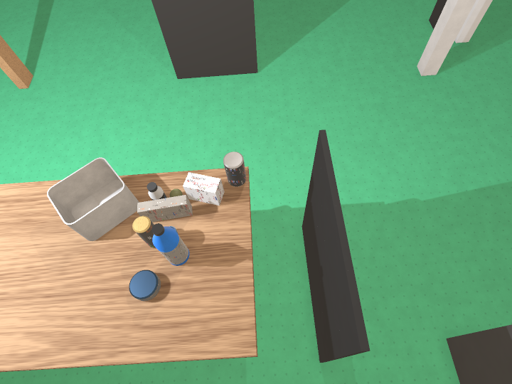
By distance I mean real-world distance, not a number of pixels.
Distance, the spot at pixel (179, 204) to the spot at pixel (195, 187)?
about 2.9 inches
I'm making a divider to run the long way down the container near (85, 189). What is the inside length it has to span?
about 7.6 inches
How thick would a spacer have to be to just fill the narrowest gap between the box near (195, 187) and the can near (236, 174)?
about 1.3 inches
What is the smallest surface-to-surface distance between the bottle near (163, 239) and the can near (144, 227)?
about 1.3 inches
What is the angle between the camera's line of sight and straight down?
about 29°
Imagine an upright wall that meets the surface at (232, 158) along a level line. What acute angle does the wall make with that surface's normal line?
about 0°
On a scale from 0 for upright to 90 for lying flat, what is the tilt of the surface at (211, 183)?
about 90°
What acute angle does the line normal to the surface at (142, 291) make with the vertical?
about 0°
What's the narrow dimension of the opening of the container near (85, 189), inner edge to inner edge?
about 6.2 inches
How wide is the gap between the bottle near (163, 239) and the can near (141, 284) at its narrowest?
about 2.0 inches
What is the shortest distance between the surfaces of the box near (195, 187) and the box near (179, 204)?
about 0.9 inches
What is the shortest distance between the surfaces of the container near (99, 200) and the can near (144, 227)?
about 4.3 inches
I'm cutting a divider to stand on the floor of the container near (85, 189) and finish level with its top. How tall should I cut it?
about 5.1 inches
